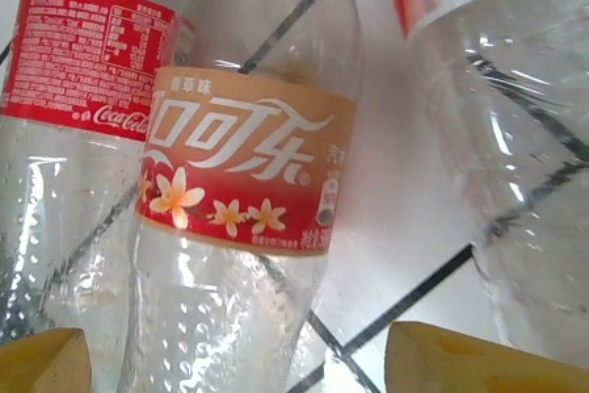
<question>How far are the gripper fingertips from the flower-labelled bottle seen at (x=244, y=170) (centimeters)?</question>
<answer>Distance from the claw tips to the flower-labelled bottle seen at (x=244, y=170) is estimated at 5.2 centimeters.</answer>
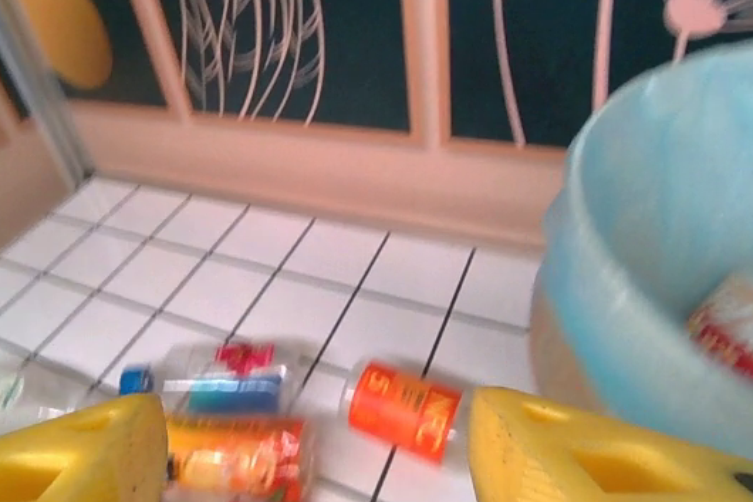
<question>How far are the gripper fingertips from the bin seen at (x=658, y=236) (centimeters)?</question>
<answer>Distance from the claw tips to the bin seen at (x=658, y=236) is estimated at 27.1 centimeters.</answer>
